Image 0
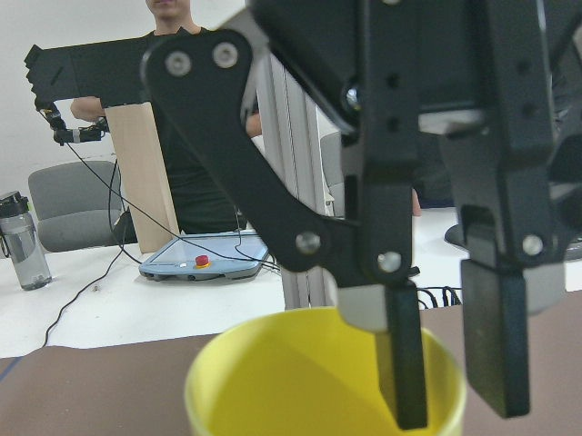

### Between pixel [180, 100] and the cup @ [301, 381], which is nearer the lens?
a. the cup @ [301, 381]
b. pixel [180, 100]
b. pixel [180, 100]

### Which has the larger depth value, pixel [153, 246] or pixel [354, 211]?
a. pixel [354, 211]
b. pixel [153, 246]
b. pixel [153, 246]

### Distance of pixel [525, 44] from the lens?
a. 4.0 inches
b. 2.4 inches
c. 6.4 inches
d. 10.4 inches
a. 4.0 inches

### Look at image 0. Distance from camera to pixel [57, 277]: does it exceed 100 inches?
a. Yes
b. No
b. No

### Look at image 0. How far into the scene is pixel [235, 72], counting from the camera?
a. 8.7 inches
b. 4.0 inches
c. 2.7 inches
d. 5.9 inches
b. 4.0 inches

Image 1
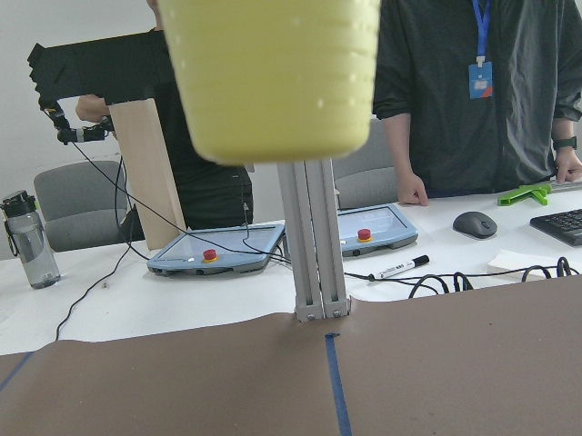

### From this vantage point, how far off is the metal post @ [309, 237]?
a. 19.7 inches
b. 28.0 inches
a. 19.7 inches

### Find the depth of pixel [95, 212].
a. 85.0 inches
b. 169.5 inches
a. 85.0 inches

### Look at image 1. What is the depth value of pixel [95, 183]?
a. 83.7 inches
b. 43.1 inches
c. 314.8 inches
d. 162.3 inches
a. 83.7 inches

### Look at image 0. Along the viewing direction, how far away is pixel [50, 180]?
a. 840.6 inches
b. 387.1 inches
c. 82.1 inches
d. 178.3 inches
c. 82.1 inches

